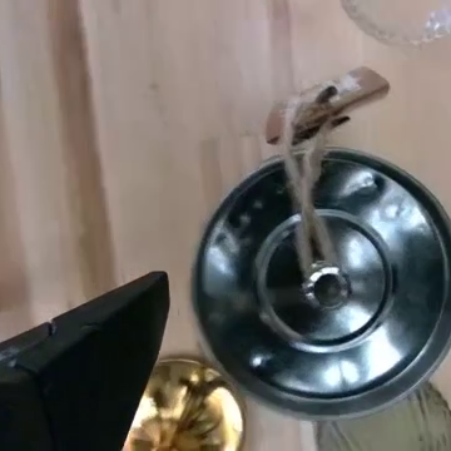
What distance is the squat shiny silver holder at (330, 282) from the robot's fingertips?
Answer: 0.006 m.
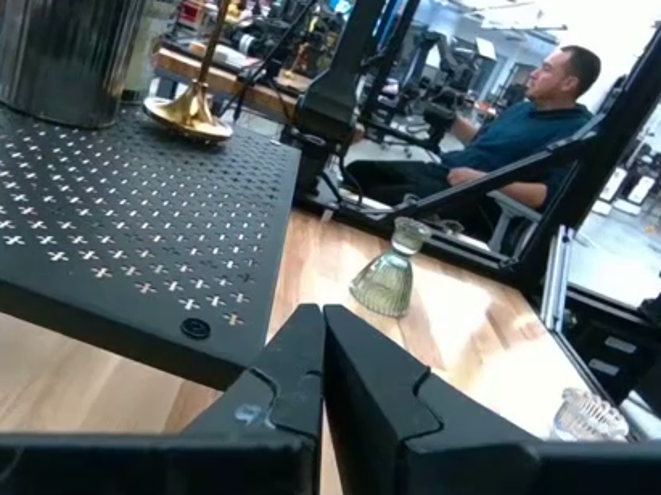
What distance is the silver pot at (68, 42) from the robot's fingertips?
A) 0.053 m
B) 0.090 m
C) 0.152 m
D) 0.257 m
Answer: D)
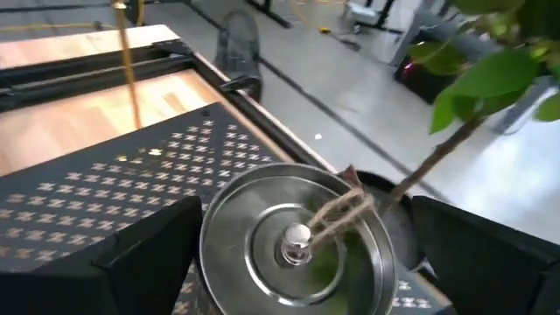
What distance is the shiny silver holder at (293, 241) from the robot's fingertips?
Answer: 0.015 m.
